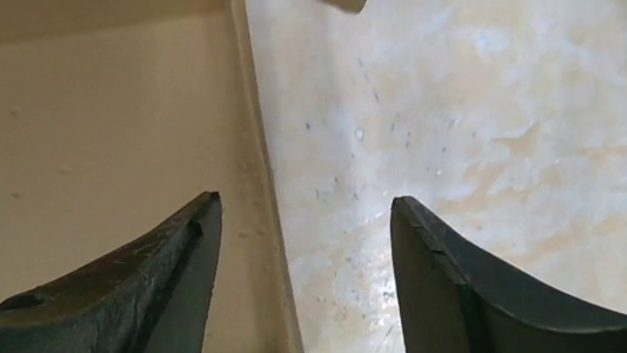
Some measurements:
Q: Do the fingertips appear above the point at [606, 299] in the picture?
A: yes
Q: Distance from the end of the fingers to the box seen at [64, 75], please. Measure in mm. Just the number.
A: 169
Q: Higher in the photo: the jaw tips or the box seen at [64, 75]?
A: the box seen at [64, 75]
